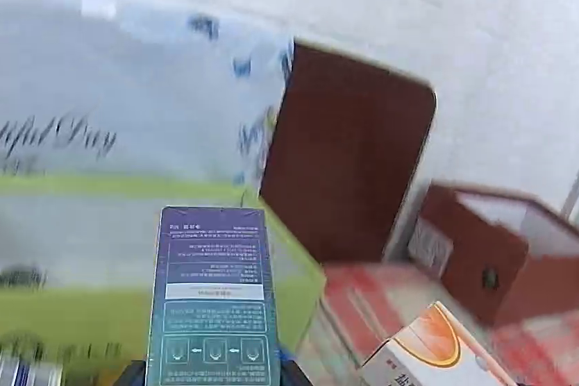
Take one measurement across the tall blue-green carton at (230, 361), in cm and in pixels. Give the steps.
Physical size ≈ 3.5 cm
Edge pixels: (147, 361), (280, 361)
Size in the image = 280 − 147 = 133 px
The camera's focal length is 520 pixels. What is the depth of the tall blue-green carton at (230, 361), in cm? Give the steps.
Depth = focal length × physical size / size in the image = 520 × 3.5 / 133 = 13.7 cm
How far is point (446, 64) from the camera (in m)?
0.547
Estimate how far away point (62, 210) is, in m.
0.444
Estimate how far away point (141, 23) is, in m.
0.392
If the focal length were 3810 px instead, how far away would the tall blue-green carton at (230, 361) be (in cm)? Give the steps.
Depth = focal length × physical size / size in the image = 3810 × 3.5 / 133 = 100.3 cm
